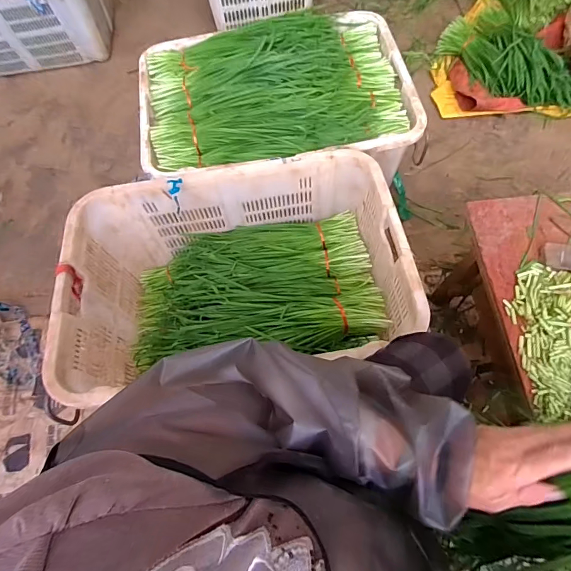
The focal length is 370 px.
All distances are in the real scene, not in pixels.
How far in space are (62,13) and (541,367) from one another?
183.1 cm

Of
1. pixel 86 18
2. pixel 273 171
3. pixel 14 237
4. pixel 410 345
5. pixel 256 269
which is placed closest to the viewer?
pixel 410 345

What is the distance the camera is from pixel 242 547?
226mm

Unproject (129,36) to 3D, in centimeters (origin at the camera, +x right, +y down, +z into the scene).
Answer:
(-67.3, -107.3, 161.5)

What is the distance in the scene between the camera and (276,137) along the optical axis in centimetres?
88.4

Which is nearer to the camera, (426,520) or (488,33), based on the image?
(426,520)

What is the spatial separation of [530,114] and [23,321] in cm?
181.7

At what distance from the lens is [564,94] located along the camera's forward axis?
131.5 cm

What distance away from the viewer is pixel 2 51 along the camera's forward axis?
1502 millimetres

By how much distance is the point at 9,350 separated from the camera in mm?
1077

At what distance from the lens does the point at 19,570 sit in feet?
0.541

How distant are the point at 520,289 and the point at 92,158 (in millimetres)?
1388

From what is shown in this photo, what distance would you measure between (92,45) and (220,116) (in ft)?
3.218

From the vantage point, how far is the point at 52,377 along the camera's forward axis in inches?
25.82

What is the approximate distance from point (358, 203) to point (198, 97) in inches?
19.72

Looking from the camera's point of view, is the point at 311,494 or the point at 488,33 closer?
the point at 311,494

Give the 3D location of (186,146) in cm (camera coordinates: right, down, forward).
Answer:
(-24.5, -34.3, 92.3)

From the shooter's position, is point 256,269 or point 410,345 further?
point 256,269

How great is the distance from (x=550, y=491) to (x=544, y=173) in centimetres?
123.1

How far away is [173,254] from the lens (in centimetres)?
104.3

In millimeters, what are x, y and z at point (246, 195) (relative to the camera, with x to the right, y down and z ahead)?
(-93, -217, 899)

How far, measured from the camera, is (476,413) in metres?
0.944

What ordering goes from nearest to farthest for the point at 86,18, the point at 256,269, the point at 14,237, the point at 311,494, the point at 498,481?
the point at 311,494
the point at 498,481
the point at 256,269
the point at 14,237
the point at 86,18
